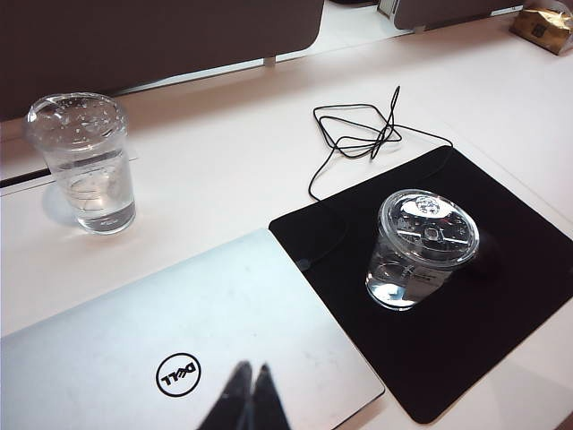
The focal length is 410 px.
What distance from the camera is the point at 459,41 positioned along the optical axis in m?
0.95

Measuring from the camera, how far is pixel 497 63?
35.58 inches

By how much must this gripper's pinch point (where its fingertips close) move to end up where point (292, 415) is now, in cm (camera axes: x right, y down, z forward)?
(0.8, 14.4, 27.7)

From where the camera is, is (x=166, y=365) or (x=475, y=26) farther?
(x=475, y=26)

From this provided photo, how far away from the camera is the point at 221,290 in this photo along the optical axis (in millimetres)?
443

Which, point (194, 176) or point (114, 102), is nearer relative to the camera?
point (114, 102)

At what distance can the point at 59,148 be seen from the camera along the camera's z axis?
38.1 centimetres

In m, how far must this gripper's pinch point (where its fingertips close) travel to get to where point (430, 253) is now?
0.31

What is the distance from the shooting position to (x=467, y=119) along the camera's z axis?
2.445 ft

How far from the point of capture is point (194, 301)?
0.43 metres

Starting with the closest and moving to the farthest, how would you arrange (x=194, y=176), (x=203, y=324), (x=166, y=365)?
(x=166, y=365), (x=203, y=324), (x=194, y=176)

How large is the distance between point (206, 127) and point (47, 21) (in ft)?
0.80

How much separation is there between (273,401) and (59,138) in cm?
31.8

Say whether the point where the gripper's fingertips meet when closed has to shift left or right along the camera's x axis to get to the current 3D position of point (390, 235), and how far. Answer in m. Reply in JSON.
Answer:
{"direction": "right", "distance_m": 0.101}

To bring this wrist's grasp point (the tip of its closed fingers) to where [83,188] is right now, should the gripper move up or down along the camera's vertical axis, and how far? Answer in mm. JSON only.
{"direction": "up", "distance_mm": 67}

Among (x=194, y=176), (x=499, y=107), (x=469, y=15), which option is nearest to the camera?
(x=194, y=176)

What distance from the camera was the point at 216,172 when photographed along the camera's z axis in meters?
0.58

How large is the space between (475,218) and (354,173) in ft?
0.60

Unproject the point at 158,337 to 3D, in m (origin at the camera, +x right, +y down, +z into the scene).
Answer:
(-0.133, 0.119, 0.402)

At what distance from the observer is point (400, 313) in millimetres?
465

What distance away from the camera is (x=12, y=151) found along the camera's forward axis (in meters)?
0.57

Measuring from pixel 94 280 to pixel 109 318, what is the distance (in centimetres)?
6.6

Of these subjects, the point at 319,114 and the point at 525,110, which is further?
the point at 525,110

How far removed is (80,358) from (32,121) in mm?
230

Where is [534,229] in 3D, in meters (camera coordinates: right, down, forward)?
(0.340, 0.019, 0.580)

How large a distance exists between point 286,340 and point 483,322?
9.16 inches

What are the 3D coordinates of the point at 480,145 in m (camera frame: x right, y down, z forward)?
(0.319, -0.121, 0.700)
